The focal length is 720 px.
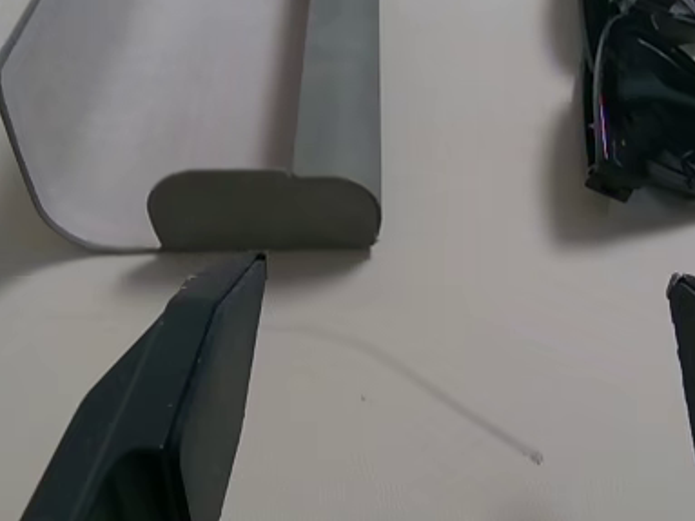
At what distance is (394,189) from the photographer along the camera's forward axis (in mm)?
213

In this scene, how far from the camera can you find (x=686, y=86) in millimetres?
218

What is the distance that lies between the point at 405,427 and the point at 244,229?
68 mm

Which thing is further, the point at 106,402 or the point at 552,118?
the point at 552,118

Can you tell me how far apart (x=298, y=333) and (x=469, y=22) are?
0.150 m

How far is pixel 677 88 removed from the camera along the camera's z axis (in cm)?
21.6

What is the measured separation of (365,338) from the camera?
7.12 inches

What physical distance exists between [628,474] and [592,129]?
99 millimetres

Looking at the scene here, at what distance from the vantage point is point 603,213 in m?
0.205

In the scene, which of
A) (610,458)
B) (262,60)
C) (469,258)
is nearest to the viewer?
(610,458)

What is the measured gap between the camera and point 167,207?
18.7 centimetres

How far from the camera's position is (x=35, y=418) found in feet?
0.560

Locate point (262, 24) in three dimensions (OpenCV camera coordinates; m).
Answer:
(-0.031, -0.087, 0.265)

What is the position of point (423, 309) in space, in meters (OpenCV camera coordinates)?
(0.020, 0.013, 0.186)

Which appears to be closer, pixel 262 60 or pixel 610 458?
pixel 610 458

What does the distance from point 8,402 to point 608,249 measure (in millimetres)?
158

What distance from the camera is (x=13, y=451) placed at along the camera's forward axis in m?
0.166

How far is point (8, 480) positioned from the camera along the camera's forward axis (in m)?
0.162

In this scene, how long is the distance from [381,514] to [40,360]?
0.091 meters

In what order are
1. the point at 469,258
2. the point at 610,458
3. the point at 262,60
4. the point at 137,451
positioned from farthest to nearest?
the point at 262,60, the point at 469,258, the point at 610,458, the point at 137,451

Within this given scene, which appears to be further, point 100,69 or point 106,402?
point 100,69

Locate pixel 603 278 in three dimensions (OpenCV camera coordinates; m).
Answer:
(0.070, 0.005, 0.189)

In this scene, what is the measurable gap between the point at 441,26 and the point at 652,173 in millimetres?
108
